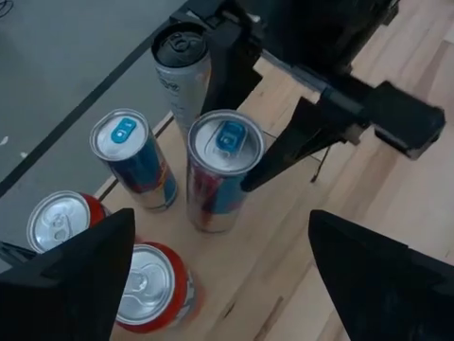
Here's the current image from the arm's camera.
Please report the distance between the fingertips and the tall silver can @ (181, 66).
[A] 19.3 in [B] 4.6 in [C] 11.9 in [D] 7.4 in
D
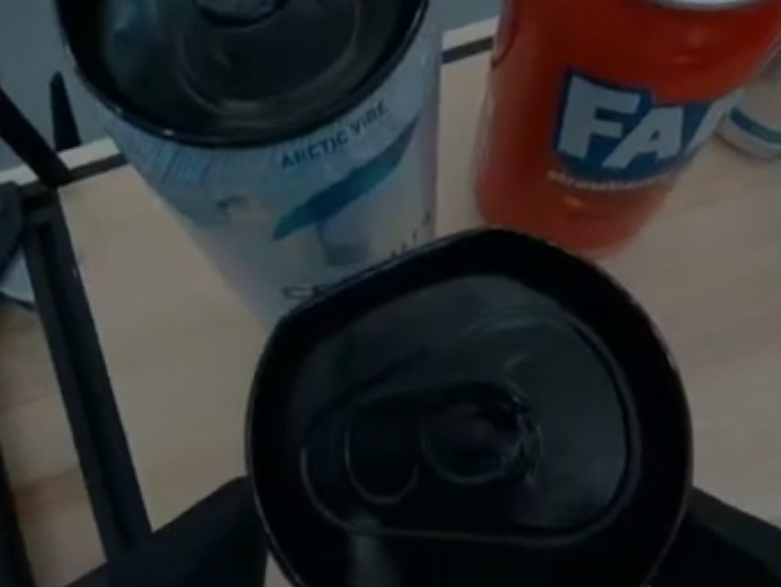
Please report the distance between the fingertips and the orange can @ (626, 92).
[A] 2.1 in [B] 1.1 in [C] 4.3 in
C
